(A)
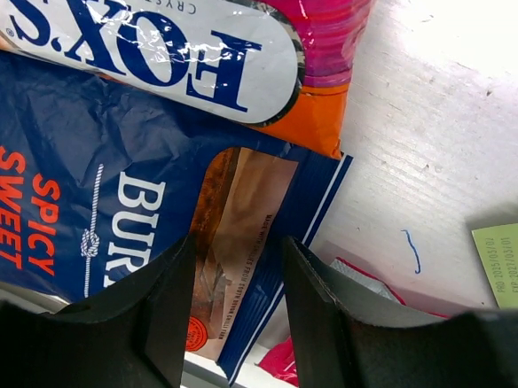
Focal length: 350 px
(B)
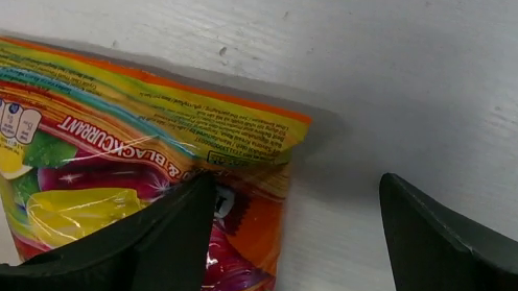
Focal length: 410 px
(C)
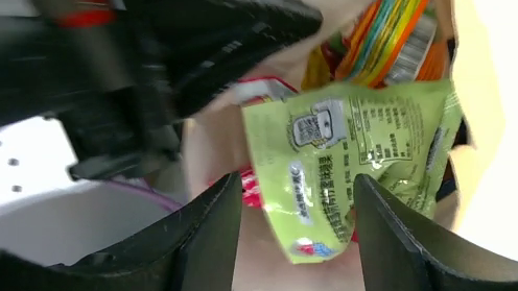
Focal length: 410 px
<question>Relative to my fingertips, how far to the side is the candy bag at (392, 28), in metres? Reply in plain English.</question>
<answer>0.044 m right, roughly.</answer>
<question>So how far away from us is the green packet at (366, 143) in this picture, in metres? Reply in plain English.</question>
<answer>Roughly 0.182 m from the viewpoint.</answer>
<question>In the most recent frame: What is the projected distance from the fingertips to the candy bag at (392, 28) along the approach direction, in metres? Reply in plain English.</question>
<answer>Looks like 0.077 m.</answer>
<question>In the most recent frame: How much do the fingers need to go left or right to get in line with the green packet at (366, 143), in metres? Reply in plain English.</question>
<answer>It's 0.030 m right.</answer>
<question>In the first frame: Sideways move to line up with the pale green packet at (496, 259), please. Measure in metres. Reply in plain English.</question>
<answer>Estimate: 0.100 m right.</answer>
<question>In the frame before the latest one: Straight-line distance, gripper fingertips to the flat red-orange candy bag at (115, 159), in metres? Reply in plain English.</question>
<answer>That's about 0.062 m.</answer>
